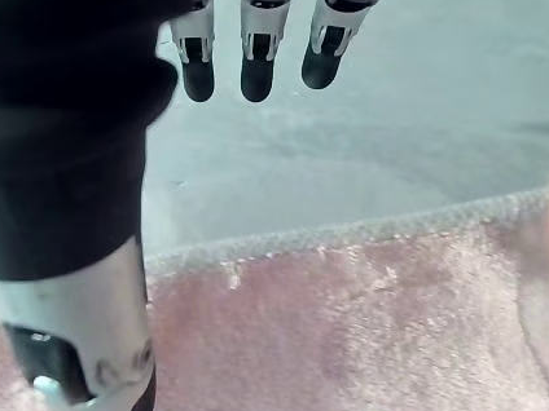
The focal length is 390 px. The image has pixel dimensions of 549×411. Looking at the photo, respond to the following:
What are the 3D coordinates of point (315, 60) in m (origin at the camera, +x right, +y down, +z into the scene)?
(0.016, -0.058, 0.155)

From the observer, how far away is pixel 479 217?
0.776 ft

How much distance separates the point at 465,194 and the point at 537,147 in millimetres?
58

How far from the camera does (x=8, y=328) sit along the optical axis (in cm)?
7.0

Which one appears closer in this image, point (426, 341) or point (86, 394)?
point (86, 394)

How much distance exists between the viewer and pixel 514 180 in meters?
0.25

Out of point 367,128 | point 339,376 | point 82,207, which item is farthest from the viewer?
point 367,128

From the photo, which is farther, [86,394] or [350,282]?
[350,282]

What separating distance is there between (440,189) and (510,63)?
107 millimetres

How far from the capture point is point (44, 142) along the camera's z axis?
0.05 m

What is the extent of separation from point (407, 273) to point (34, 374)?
18.7 centimetres

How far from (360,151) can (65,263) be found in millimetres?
203

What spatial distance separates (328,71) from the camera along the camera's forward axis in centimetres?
16.1

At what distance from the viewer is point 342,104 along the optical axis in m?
0.25

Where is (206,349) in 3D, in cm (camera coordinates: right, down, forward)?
(-3.4, 7.2, 19.7)

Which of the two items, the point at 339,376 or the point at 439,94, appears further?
the point at 439,94

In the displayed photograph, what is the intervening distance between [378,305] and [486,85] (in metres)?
0.16

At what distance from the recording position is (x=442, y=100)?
26.0 centimetres

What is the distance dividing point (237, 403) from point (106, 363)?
128mm

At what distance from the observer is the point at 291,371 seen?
7.85 inches

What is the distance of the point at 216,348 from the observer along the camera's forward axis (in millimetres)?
198

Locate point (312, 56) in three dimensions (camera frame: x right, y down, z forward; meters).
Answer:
(0.015, -0.059, 0.155)

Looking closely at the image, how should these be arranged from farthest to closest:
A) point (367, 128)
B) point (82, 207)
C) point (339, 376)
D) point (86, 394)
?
point (367, 128)
point (339, 376)
point (86, 394)
point (82, 207)
